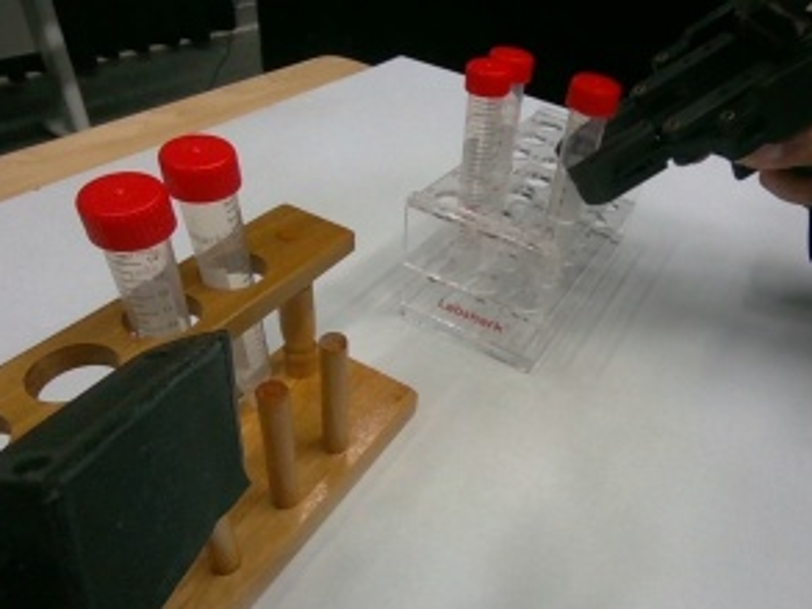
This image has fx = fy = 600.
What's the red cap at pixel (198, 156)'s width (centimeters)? 1.9 cm.
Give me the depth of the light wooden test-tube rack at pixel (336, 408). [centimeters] 22.0 cm.
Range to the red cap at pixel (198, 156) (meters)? 0.167 m.
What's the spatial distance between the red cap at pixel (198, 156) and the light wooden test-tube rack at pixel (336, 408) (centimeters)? 9.7 cm.
